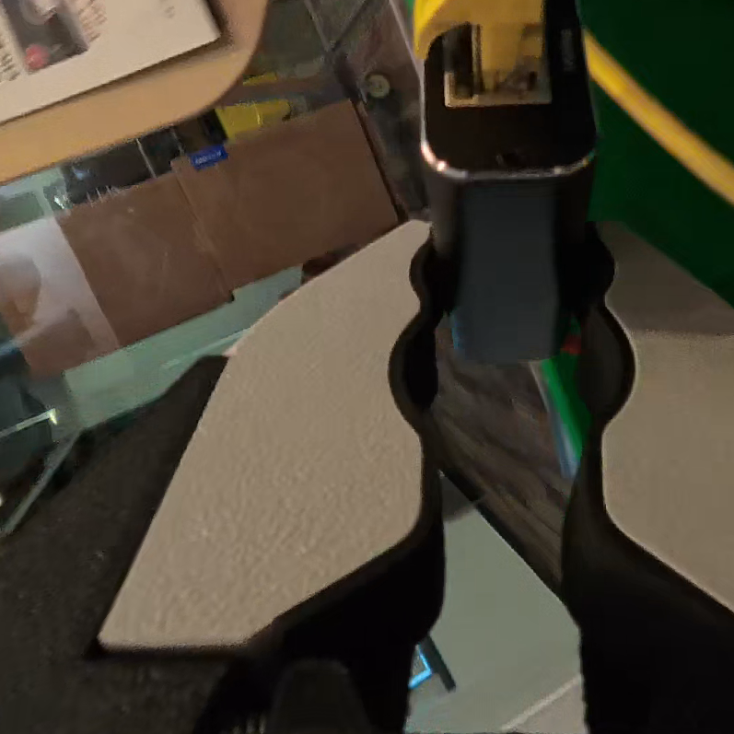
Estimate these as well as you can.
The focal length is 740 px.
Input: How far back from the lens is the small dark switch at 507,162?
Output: Looks like 8.6 centimetres.
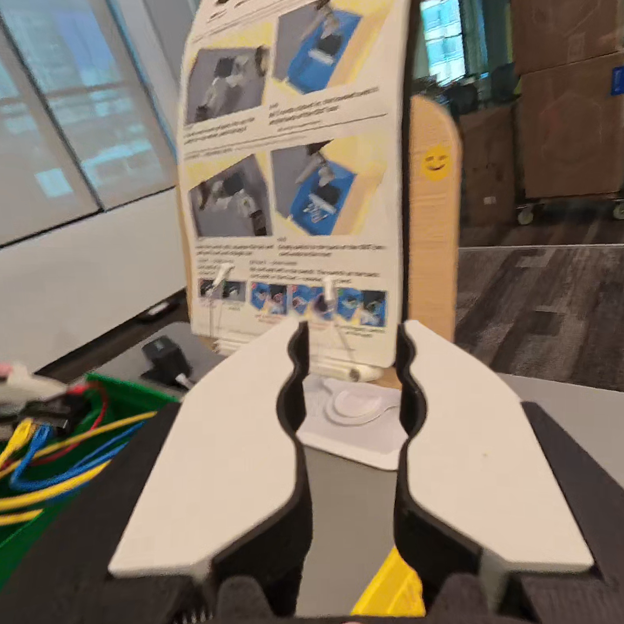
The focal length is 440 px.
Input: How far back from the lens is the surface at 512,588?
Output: Looks like 5.6 centimetres.
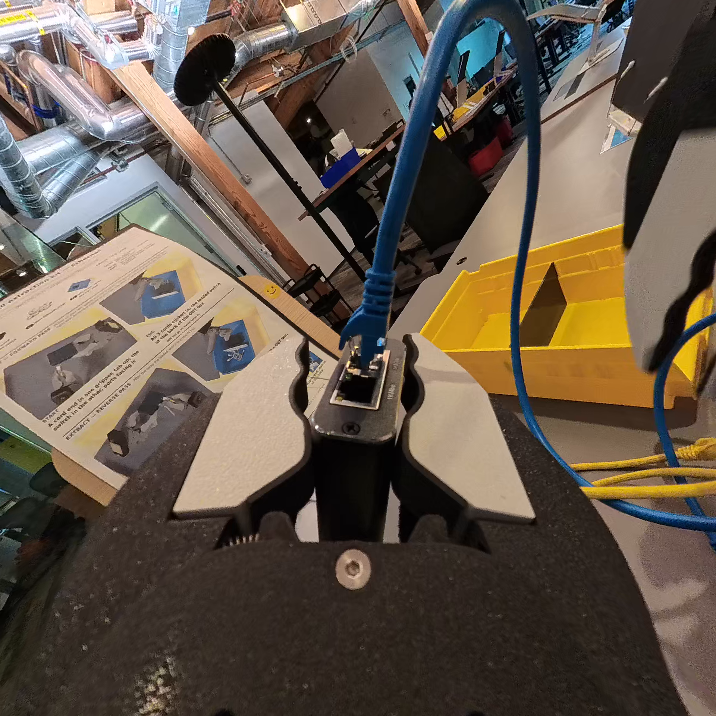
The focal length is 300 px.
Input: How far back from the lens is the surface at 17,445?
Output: Looks like 469.7 centimetres.
